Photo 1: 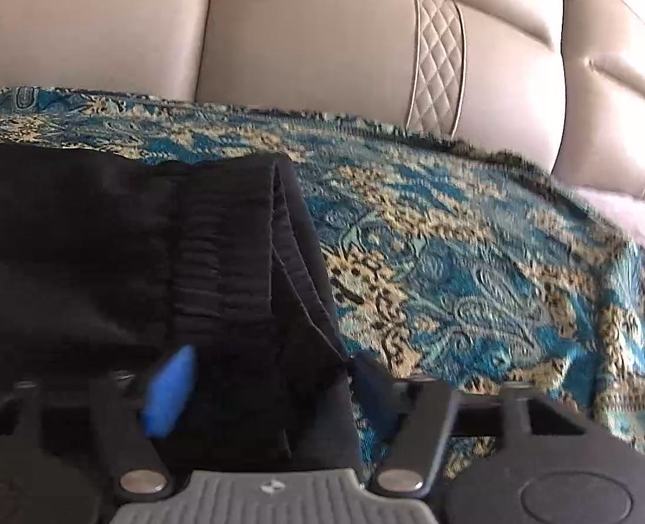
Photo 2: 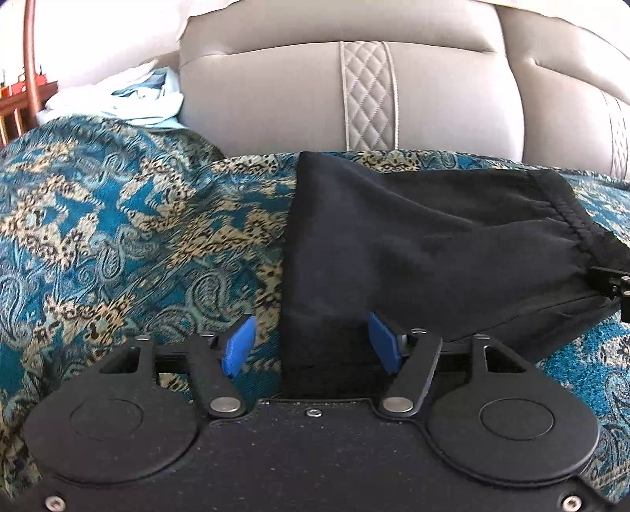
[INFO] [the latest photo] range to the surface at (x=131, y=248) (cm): 27.7
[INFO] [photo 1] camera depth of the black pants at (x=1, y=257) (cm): 15.3
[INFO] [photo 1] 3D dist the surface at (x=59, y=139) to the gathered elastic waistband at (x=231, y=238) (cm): 25.6
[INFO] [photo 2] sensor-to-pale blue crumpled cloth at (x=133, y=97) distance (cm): 43.2
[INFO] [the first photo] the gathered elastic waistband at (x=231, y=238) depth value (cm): 16.2
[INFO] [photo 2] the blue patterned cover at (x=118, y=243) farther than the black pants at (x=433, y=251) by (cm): 7.8
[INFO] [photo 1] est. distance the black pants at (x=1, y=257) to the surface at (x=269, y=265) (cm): 11.8
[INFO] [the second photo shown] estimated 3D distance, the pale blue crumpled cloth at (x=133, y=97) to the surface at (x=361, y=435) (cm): 61.6
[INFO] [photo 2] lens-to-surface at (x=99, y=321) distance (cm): 19.6
